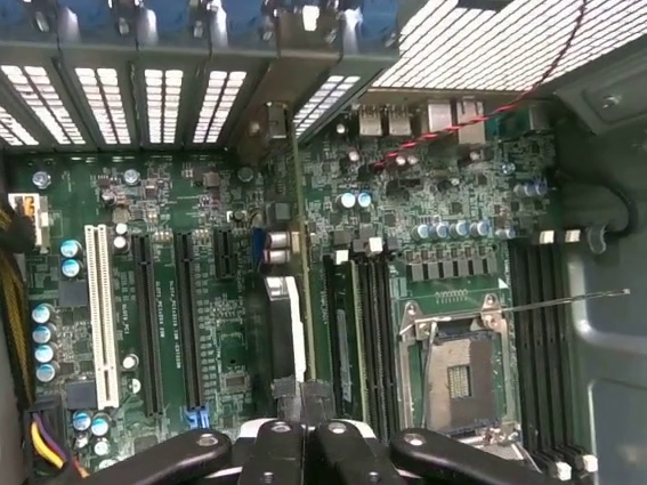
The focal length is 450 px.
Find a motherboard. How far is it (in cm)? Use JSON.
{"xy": [159, 339], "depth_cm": 22.6}
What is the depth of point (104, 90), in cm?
15.1
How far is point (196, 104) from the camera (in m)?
0.171
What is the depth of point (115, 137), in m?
0.204
